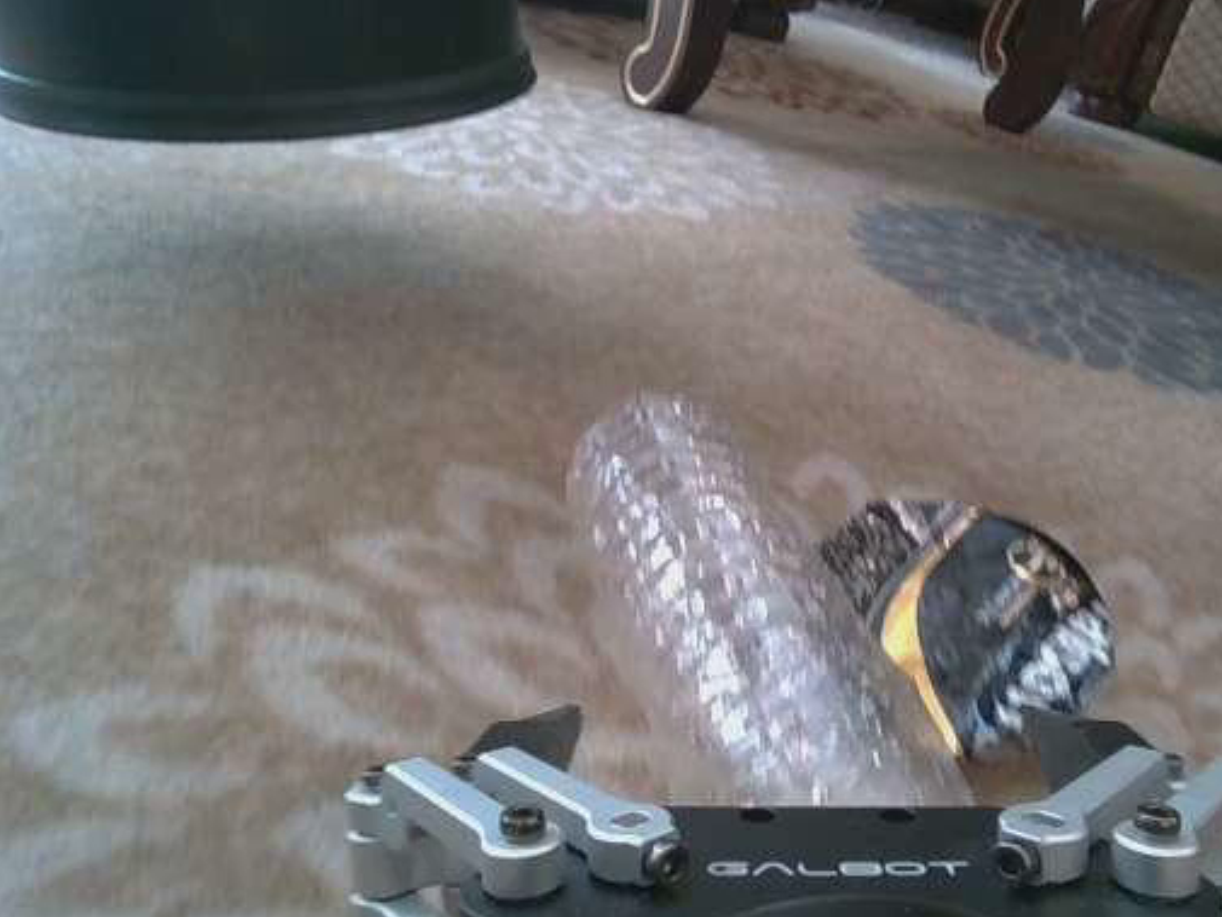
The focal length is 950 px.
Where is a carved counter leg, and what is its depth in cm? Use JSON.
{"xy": [686, 3], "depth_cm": 90.8}
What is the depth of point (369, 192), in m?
0.584
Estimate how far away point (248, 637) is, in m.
0.261
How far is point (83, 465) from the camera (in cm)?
30.7
